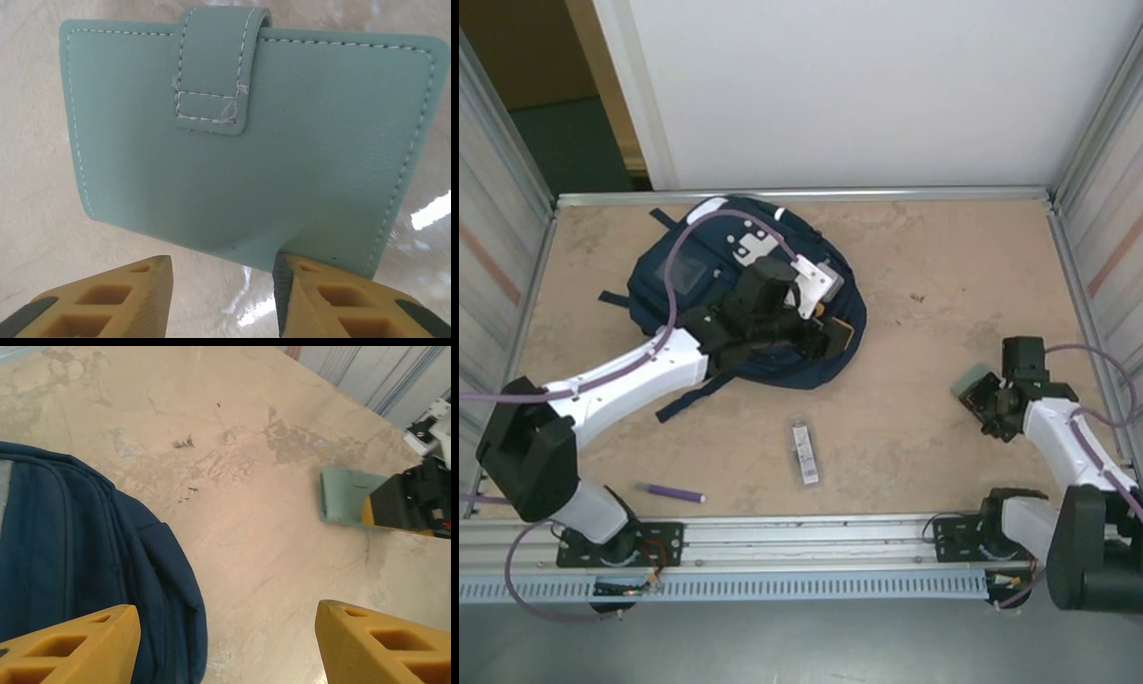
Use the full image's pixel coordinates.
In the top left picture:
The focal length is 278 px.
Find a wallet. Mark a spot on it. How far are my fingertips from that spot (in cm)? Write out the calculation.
Where the fingertips would meet: at (225, 267), depth ≈ 9.4 cm
Wallet: at (247, 141), depth ≈ 7.4 cm
Ahead = object depth − fingertip depth = 7.4 − 9.4 = -2.0 cm
Right of the fingertips ≈ 0.5 cm
Down from the fingertips ≈ -4.1 cm
Distance = √(ahead² + right² + down²) = √((-2.0)² + 0.5² + (-4.1)²) = 4.6 cm
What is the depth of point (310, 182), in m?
0.073
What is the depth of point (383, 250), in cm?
7.2
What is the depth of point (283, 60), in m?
0.066
